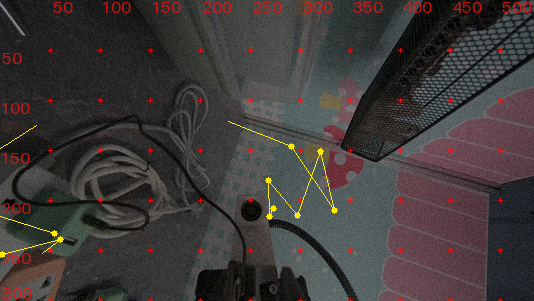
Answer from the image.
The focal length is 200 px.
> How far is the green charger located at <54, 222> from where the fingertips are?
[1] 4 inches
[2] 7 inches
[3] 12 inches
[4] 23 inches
2
